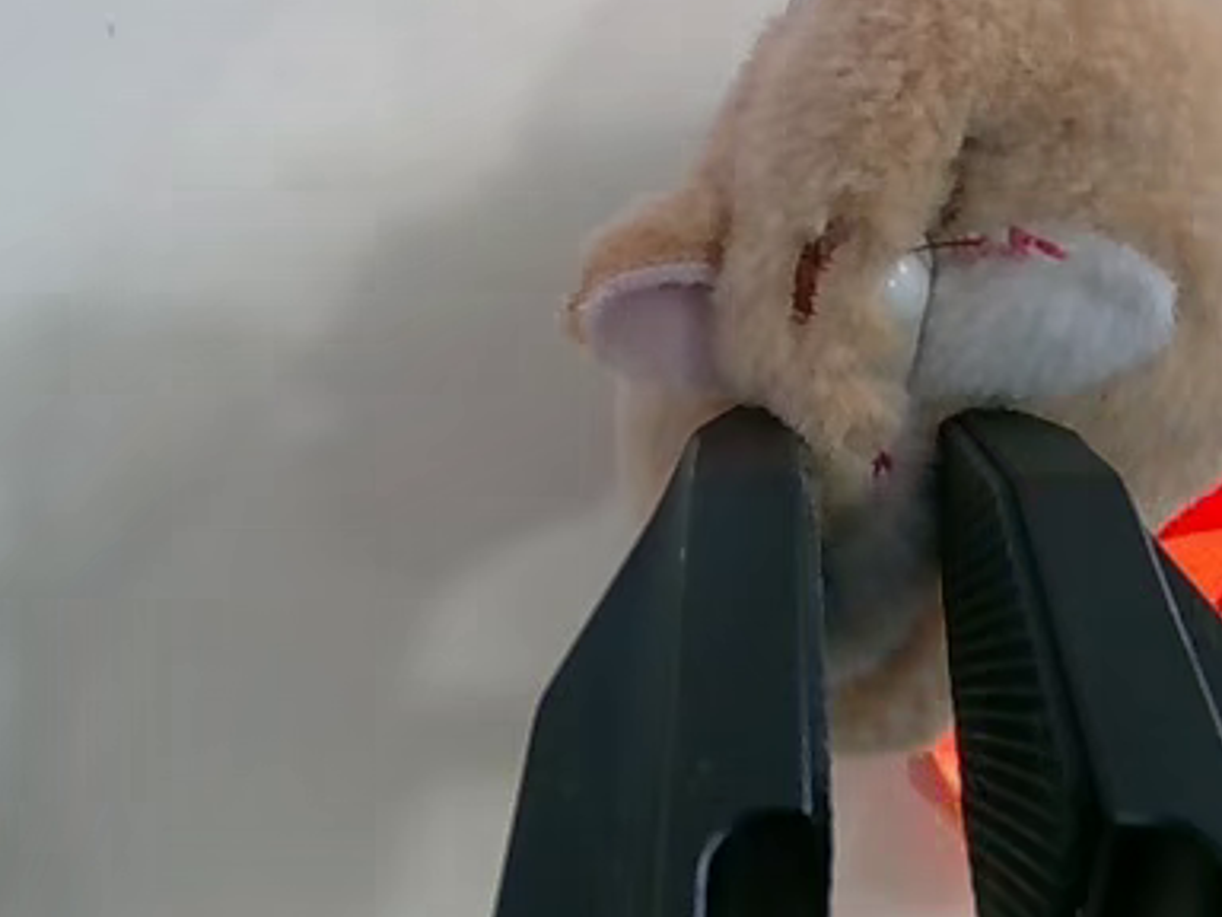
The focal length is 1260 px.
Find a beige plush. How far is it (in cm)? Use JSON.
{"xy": [1019, 167], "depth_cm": 9.0}
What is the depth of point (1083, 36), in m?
0.09
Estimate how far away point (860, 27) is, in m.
0.09
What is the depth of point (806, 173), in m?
0.09
